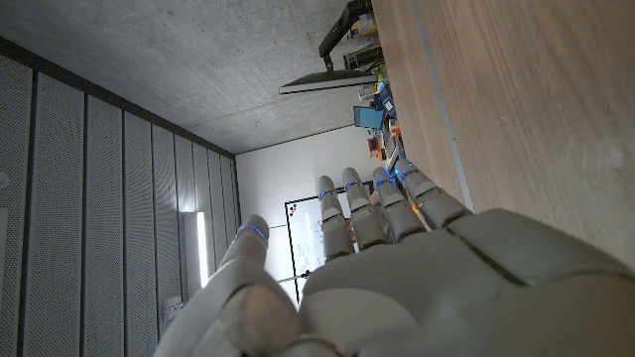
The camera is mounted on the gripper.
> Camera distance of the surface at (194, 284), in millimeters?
Somewhere near 2030 millimeters.
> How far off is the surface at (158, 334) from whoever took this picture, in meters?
The depth is 1.708 meters.
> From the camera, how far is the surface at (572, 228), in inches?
Estimated at 5.3 inches.
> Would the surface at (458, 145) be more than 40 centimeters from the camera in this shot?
Nope.
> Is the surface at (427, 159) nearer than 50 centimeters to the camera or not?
Yep.
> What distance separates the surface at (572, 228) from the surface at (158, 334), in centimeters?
About 232.3 centimeters, straight-line.
